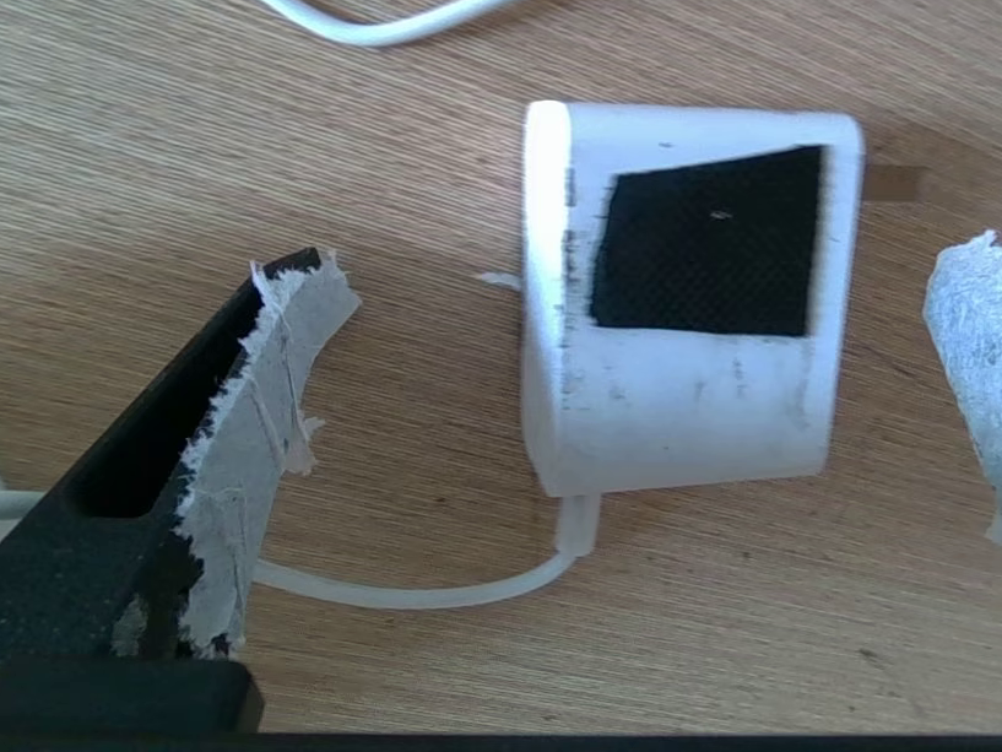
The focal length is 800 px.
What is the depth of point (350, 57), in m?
0.129
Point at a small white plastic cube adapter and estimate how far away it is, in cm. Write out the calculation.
Location: (689, 312)
Opposite edges: (691, 483), (693, 108)
Size in the image = √((693 − 691)² + (483 − 108)²) = 375 px
Physical size ≈ 5.8 cm
Depth = focal length × physical size ÷ size in the image = 800 × 5.8 ÷ 375 = 12.4 cm
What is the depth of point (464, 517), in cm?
15.1
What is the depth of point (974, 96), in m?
0.152
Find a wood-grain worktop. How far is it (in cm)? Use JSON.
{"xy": [21, 114], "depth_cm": 12.3}
